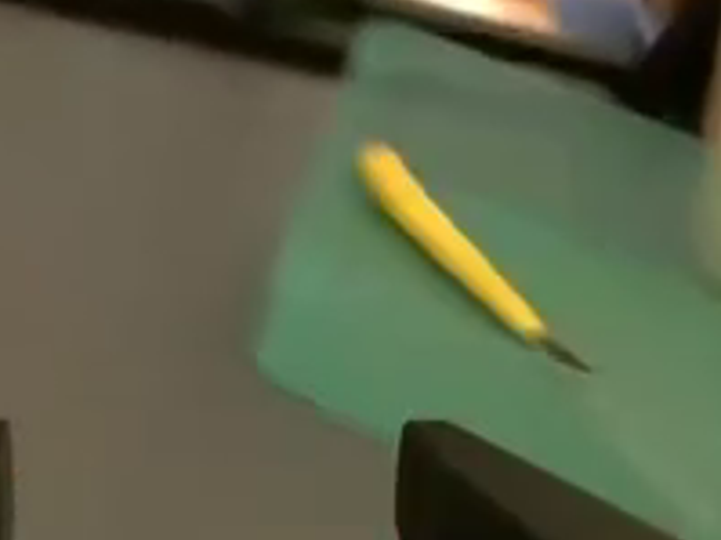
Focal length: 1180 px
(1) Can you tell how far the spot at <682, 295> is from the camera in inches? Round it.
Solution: It's about 23 inches away.
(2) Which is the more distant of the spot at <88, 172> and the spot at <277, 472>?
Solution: The spot at <88, 172> is further away.
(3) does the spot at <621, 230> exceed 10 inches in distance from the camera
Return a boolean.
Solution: true
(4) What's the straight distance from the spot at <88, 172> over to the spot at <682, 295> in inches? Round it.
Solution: The distance is about 11 inches.
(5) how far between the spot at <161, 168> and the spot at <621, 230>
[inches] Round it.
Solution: It comes to 8 inches.
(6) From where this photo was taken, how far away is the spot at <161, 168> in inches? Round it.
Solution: 20 inches or so.
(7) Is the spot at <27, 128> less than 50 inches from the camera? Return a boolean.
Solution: true
